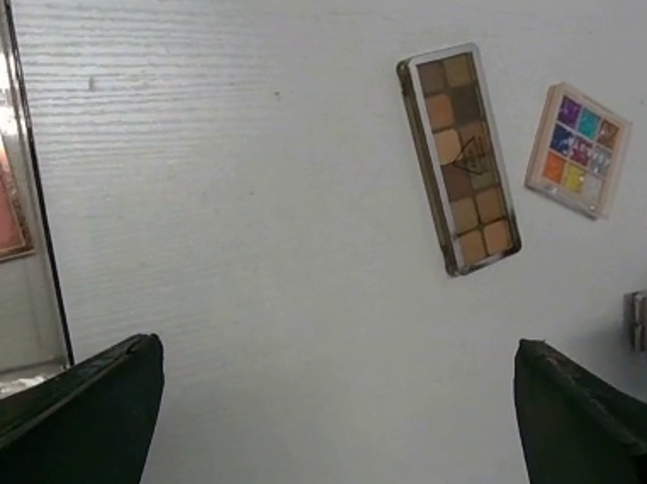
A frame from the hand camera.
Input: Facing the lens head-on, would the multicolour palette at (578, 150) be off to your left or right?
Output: left
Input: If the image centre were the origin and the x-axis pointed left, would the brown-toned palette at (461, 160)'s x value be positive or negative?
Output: negative
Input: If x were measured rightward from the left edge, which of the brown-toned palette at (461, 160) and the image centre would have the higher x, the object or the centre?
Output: the object
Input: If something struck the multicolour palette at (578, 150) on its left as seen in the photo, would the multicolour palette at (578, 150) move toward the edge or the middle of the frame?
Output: the edge
